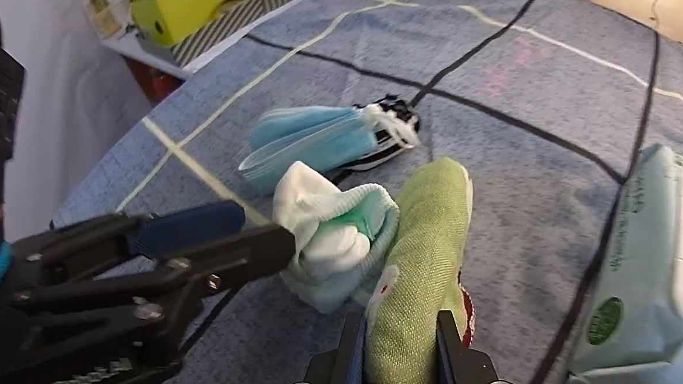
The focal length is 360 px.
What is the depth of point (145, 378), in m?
0.067
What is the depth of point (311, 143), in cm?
20.2
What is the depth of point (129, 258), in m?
0.133
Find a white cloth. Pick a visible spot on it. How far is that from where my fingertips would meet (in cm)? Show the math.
Where the fingertips would meet: pixel (398, 328), depth: about 12.9 cm
White cloth: pixel (343, 232), depth: about 13.7 cm
Ahead = object depth - fingertip depth = 13.7 - 12.9 = 0.8 cm
Right of the fingertips: about -2.1 cm
Down from the fingertips: about -3.6 cm
Straight-line distance = sqrt(ahead^2 + right^2 + down^2) = sqrt(0.8^2 + (-2.1)^2 + (-3.6)^2) = 4.2 cm
